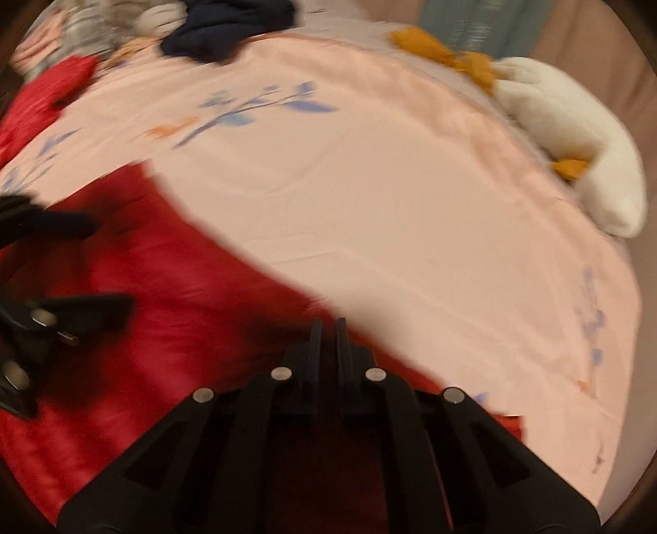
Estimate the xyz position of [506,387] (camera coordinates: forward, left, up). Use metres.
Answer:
(0.158, -0.153, -0.108)

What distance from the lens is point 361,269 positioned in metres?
0.185

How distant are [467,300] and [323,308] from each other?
12.6cm

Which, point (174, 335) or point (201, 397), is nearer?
point (201, 397)

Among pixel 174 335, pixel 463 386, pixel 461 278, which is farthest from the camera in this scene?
pixel 461 278

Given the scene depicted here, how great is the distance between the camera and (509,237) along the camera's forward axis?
0.810 ft

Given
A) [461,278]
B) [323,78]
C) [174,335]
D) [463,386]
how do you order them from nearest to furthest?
[174,335], [463,386], [461,278], [323,78]

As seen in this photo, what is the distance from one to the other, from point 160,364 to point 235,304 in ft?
0.163

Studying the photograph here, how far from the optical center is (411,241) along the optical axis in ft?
0.686

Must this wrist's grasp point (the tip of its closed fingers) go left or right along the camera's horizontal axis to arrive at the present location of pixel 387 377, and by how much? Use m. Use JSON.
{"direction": "right", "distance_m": 0.018}

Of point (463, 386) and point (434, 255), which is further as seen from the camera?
point (434, 255)

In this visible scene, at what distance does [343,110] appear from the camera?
30.0 centimetres

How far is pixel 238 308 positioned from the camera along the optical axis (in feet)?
0.397

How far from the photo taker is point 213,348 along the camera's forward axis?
0.103 metres

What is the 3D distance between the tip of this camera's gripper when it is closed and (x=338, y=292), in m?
0.046

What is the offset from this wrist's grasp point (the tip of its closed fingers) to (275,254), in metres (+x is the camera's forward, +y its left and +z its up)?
(0.048, 0.039, 0.042)

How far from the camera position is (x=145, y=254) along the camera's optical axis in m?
0.113

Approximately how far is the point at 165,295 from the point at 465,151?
14.97 inches

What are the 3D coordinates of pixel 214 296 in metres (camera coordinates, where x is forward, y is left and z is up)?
(0.119, 0.059, -0.018)

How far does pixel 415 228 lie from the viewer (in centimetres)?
21.7

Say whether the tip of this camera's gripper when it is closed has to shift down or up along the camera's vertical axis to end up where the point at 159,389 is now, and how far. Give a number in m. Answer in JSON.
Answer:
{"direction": "down", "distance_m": 0.021}

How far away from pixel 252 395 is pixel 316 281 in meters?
0.115

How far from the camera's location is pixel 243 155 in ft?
0.717

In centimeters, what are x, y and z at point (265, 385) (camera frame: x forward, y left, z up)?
(6.7, 1.9, -3.7)

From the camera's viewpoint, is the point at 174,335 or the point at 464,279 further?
the point at 464,279

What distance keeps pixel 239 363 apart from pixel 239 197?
0.138 metres

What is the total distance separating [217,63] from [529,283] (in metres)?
0.603
